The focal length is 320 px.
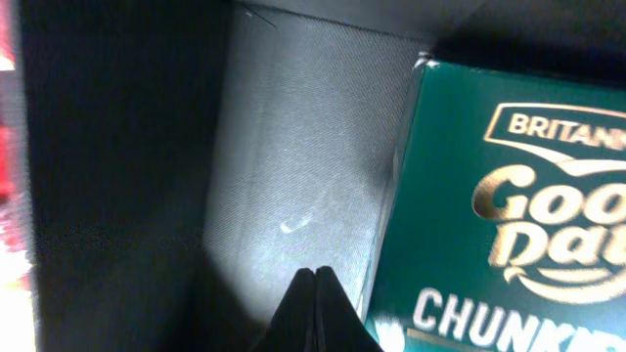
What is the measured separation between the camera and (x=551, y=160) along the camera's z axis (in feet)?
0.246

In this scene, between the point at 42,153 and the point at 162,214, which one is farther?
the point at 162,214

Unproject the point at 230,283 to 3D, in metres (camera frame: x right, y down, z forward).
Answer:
(-0.039, 0.053, 0.154)

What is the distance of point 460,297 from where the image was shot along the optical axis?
8.6 centimetres

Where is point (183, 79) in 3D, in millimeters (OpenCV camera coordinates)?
(-42, -31, 104)

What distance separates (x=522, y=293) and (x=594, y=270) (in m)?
0.017

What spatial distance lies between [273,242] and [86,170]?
0.266 feet

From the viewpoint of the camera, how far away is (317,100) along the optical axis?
12.1 cm

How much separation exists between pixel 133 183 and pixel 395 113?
3.56 inches

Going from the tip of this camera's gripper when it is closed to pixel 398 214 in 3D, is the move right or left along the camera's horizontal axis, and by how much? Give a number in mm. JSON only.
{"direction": "right", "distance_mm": 24}

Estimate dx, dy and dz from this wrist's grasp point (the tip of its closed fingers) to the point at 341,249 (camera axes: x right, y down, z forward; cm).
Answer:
(1.4, -0.3, 4.1)

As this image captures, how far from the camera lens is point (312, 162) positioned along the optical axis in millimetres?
128

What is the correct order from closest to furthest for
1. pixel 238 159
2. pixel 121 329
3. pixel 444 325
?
pixel 444 325 < pixel 121 329 < pixel 238 159

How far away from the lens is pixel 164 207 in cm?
11.4

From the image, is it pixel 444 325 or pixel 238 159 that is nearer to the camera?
pixel 444 325

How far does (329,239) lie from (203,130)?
0.068 m

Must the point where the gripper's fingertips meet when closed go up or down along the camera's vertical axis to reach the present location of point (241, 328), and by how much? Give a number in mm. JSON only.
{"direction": "down", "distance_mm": 43}

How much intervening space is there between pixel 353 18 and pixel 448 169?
0.061 m

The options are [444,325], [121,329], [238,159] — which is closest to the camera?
[444,325]

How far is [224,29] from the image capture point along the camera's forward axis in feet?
0.382

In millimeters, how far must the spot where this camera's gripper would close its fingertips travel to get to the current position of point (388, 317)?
24

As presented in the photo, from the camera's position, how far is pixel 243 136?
13.2 centimetres

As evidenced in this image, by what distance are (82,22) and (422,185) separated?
0.287ft

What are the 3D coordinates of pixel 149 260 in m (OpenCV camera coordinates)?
(-0.058, 0.031, 0.114)

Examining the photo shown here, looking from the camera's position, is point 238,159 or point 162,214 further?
point 238,159

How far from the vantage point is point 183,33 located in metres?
0.097

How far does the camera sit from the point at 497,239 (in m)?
0.081
